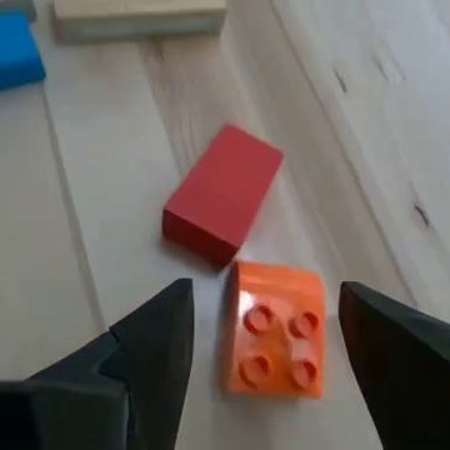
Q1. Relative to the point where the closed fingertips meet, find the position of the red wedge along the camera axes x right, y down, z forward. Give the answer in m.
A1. (-0.015, -0.031, 0.041)

